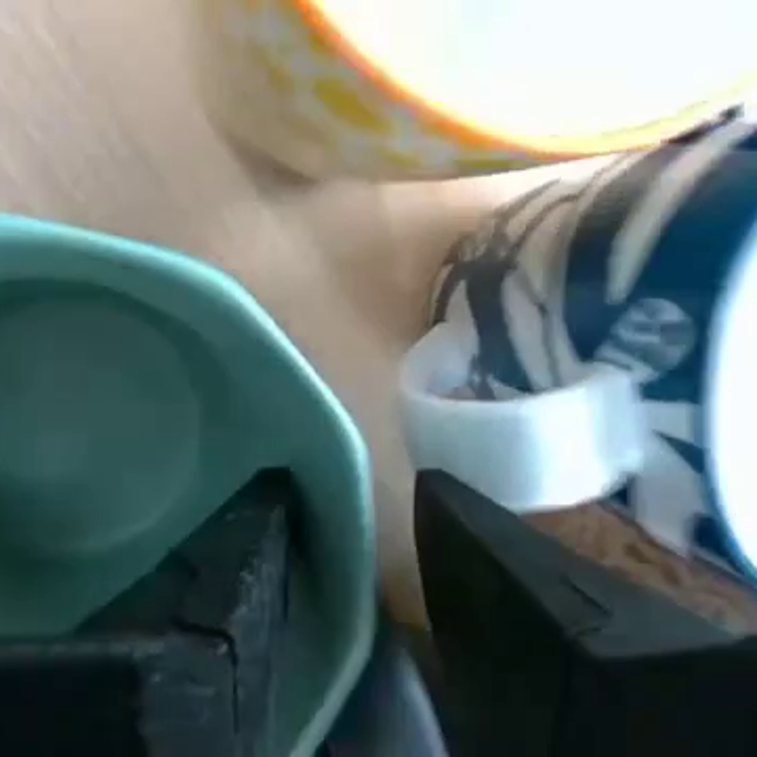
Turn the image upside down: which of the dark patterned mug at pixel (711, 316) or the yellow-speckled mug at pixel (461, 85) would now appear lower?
the yellow-speckled mug

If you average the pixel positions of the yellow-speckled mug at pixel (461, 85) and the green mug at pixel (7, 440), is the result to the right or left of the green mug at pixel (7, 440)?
right

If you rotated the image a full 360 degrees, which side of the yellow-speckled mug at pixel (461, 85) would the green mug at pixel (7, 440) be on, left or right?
left

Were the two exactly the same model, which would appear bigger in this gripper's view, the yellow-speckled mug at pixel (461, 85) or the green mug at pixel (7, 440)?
the yellow-speckled mug

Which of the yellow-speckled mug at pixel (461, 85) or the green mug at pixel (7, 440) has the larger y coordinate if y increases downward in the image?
the green mug

